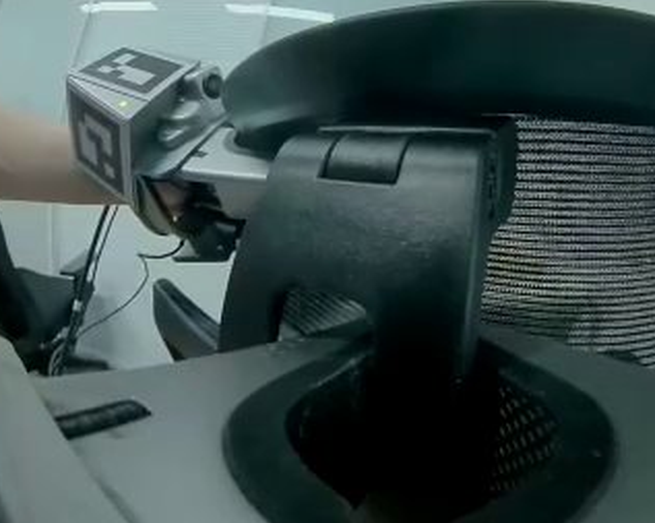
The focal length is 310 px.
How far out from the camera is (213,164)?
7.88 inches

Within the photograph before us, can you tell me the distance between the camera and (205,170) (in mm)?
198

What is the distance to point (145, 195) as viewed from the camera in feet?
0.67

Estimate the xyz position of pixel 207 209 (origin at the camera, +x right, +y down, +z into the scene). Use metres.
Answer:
(-0.089, -0.034, 0.236)

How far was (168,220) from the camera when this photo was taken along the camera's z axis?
22.2cm

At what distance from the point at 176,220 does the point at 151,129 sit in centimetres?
6.4

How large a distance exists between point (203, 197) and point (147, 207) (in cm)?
3.8

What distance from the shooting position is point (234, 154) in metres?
0.20

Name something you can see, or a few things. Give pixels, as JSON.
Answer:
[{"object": "black back support", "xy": [393, 253]}, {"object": "mesh backrest", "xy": [608, 232]}]

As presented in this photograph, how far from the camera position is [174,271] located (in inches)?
61.32

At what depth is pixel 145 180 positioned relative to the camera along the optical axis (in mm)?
197

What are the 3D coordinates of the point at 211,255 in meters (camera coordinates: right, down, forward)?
(-0.095, -0.002, 0.271)

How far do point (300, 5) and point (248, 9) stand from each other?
25.5 cm

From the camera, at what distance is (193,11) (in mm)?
1243
